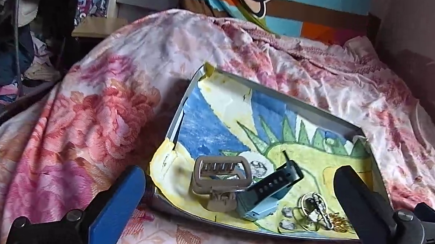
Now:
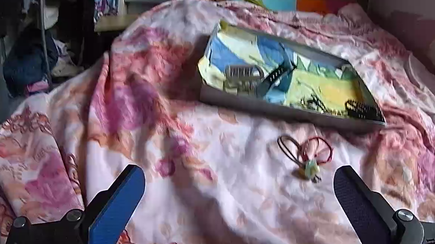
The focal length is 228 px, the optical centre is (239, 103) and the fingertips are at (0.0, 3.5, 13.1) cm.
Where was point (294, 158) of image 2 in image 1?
out of view
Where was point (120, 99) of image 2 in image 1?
[45, 193]
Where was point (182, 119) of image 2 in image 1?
out of view
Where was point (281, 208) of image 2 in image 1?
out of view
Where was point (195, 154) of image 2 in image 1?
out of view
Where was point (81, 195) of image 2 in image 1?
out of view
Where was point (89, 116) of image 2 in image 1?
[2, 225]
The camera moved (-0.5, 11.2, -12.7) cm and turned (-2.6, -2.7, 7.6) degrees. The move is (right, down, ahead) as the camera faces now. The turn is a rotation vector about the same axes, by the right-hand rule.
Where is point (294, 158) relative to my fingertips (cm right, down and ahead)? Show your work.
In image 1: out of view, so can't triangulate
Estimated depth ≈ 28.4 cm
Right of the camera ≈ 7.1 cm
Down from the camera ≈ 7.2 cm
From the fingertips = (right, down, depth) - fingertips = (7.1, 7.2, 28.4) - (0.0, 3.5, 13.1) = (7.1, 3.7, 15.3) cm
Between the fingers? no
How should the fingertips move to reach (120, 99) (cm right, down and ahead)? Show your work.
In image 1: (45, 193)
Lens distortion: too large to triangulate
Estimated depth ≈ 28.9 cm
Right of the camera ≈ -16.7 cm
Down from the camera ≈ -0.6 cm
From the fingertips = (right, down, depth) - fingertips = (-16.7, -0.6, 28.9) - (0.0, 3.5, 13.1) = (-16.7, -4.1, 15.8) cm
Between the fingers? no
